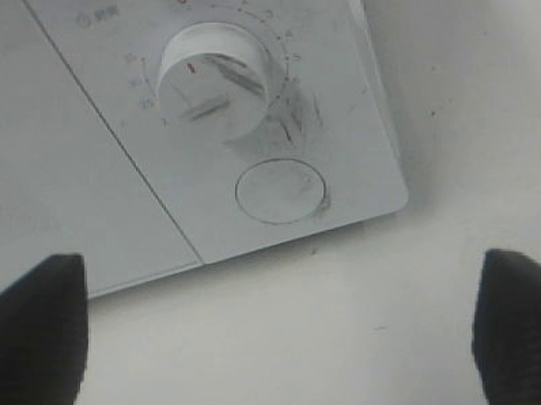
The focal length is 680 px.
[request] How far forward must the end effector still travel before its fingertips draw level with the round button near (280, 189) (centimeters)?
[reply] 13.9 cm from the fingertips.
